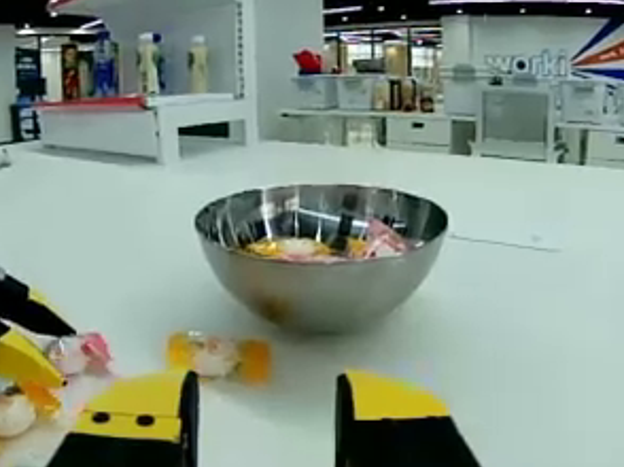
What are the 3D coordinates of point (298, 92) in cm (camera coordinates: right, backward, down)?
(-8.8, -300.1, -97.6)

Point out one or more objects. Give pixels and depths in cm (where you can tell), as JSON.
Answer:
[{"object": "bowl", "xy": [321, 249]}, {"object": "marshmallow", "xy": [215, 353], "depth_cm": 29.4}]

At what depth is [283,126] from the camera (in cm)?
315.3

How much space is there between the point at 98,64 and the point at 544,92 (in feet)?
6.65

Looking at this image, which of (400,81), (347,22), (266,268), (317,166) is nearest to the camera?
(266,268)

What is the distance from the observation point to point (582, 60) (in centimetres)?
535.7

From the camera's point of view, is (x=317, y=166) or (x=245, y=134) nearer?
(x=317, y=166)

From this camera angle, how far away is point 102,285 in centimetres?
42.1

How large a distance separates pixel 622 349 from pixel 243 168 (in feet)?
2.80

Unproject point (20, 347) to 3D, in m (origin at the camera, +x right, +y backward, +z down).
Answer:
(-0.170, -0.222, 0.076)

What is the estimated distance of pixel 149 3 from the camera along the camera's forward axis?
1229mm

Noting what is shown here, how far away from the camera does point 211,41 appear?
125.5 centimetres

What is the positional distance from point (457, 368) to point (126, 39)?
61.34 inches

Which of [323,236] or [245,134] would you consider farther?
[245,134]

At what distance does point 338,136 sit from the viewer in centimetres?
300.3

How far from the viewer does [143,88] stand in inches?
43.41

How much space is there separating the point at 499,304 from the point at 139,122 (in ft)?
3.22

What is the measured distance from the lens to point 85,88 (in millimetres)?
1310
